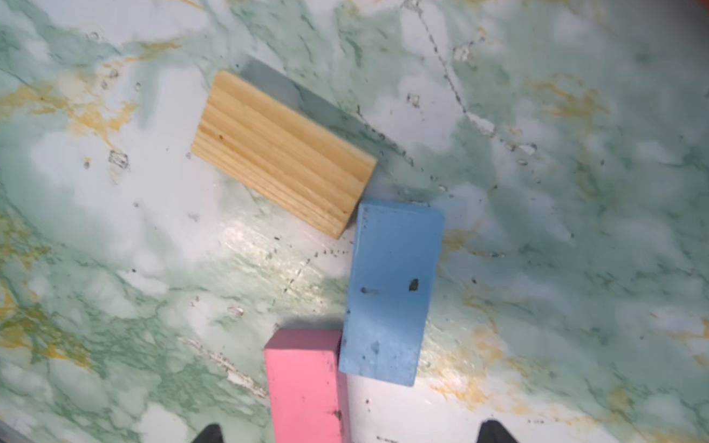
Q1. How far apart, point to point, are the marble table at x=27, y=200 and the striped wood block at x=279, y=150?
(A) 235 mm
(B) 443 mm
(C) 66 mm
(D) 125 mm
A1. D

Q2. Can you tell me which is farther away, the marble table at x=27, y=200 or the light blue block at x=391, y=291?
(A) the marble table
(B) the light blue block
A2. A

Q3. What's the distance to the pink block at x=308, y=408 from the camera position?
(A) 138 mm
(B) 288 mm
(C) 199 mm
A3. A

